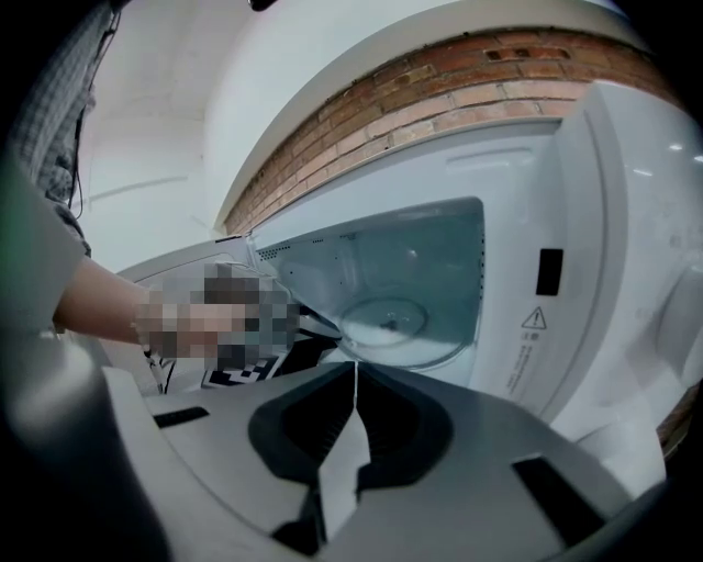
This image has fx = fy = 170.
**Question:** So how far away from us is the spot at (x=421, y=200) in this picture? A rough figure will do.
**Answer:** 0.08 metres

**Question:** Please report the distance between the lens and the spot at (x=487, y=366). A rough figure will do.
**Answer:** 0.08 metres

**Question:** How far away does the spot at (x=383, y=316) sit from the point where this was shot? A rough figure will do.
**Answer:** 0.34 metres

